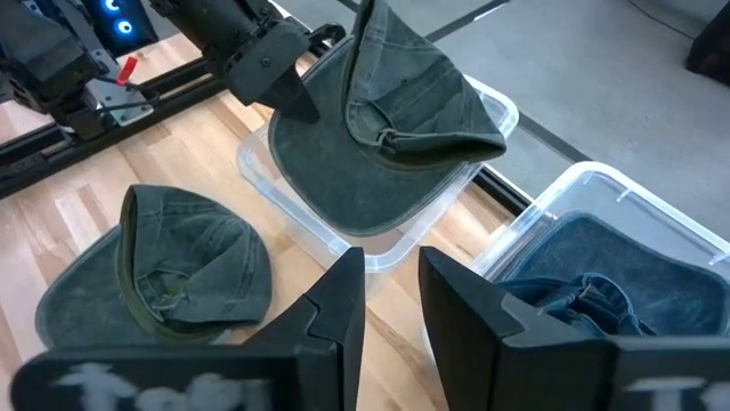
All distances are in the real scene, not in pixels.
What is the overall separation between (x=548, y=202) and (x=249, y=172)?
27.4cm

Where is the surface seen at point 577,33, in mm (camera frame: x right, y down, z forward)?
(1202, -969, 2061)

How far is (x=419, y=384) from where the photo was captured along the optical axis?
38.3cm

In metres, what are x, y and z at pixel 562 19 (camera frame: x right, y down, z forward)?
(1.158, -1.083, 2.133)

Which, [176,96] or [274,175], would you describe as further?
[176,96]

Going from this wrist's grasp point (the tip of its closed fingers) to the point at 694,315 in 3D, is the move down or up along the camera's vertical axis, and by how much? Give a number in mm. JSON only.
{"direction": "down", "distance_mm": 67}

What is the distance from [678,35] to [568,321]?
8.506 ft

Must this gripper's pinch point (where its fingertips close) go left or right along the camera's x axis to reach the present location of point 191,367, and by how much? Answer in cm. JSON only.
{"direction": "left", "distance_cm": 2.7}

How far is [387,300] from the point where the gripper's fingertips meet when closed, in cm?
33.2

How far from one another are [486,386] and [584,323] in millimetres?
291

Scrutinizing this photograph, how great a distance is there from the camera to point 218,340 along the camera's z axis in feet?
1.214

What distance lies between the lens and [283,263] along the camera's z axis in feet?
1.477

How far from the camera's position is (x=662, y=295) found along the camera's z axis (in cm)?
31.3

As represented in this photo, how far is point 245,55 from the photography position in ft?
0.879

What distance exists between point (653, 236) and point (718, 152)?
5.951 feet

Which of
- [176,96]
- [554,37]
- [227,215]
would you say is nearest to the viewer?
[227,215]

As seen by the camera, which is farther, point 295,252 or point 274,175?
point 295,252

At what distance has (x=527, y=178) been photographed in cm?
155.7

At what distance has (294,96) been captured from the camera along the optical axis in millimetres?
315

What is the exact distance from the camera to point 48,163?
49.9 cm

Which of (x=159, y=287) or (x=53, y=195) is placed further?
(x=53, y=195)

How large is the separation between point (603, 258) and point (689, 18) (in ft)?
8.874

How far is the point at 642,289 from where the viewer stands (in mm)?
323

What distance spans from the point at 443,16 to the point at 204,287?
2.235 metres

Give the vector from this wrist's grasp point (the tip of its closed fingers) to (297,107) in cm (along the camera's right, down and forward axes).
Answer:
(-6.9, -10.5, 21.7)

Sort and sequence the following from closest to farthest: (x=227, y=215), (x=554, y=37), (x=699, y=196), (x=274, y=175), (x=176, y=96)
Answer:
(x=274, y=175) < (x=227, y=215) < (x=176, y=96) < (x=699, y=196) < (x=554, y=37)

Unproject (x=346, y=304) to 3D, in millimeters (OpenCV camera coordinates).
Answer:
(-3, 19, 71)
